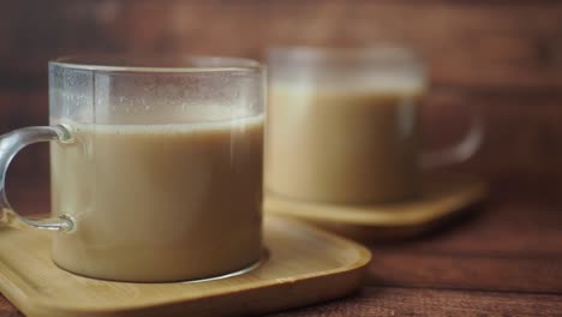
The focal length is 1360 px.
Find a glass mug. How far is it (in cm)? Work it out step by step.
Position in the image: (348, 126)
Edges: (269, 109), (476, 148)
Size in the image = sqrt((476 - 269)**2 + (148 - 109)**2) = 211 px
True size ~ 10.4 cm
Depth = focal length * true size / size in the image = 1360 * 10.4 / 211 = 67.0 cm
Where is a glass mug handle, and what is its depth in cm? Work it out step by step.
Position in the image: (456, 148)
Edges: (423, 167), (483, 130)
Size in the image = sqrt((483 - 423)**2 + (167 - 130)**2) = 70 px
True size ~ 3.9 cm
Depth = focal length * true size / size in the image = 1360 * 3.9 / 70 = 75.8 cm
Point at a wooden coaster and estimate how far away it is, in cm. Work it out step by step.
Position in the image: (389, 215)
Edges: (269, 213), (483, 196)
Size in the image = sqrt((483 - 269)**2 + (213 - 196)**2) = 215 px
True size ~ 10.3 cm
Depth = focal length * true size / size in the image = 1360 * 10.3 / 215 = 65.2 cm
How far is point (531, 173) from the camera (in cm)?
77.5
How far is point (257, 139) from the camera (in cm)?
55.3
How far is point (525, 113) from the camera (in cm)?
76.7
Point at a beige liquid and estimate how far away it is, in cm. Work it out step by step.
Position in the image: (160, 201)
Edges: (54, 210), (261, 189)
Size in the image = sqrt((261 - 54)**2 + (210 - 189)**2) = 208 px
True size ~ 8.1 cm
Depth = focal length * true size / size in the image = 1360 * 8.1 / 208 = 53.0 cm
